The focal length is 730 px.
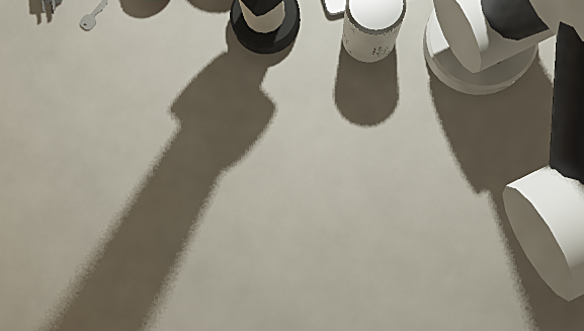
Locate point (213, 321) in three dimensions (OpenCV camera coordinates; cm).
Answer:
(-9.5, 18.6, 87.3)

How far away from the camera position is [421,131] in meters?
0.893

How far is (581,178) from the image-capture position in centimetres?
55.0

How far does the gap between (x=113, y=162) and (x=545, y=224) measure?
54.5 cm

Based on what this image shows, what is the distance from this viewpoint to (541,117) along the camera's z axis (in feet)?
2.919

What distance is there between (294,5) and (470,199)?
316 millimetres

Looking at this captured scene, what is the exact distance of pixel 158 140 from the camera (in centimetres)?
90.4

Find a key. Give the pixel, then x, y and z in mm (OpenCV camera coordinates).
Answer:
(91, 17), at (-257, -190, 924)

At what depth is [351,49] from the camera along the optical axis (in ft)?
2.874

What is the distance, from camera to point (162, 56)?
917mm

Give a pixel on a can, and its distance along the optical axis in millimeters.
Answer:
[372,18], 788 millimeters

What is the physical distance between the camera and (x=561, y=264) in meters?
0.554

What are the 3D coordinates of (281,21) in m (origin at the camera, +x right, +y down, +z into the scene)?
(-0.012, -0.174, 0.877)

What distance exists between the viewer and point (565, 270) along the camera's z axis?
1.810ft
